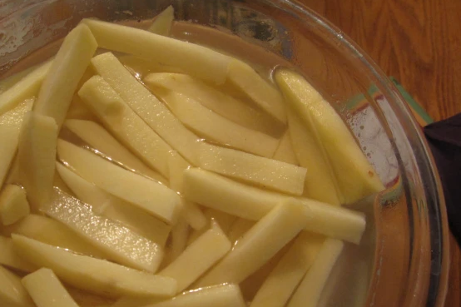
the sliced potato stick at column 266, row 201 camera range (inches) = 9.7
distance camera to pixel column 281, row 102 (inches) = 11.1
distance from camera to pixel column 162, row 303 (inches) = 9.3
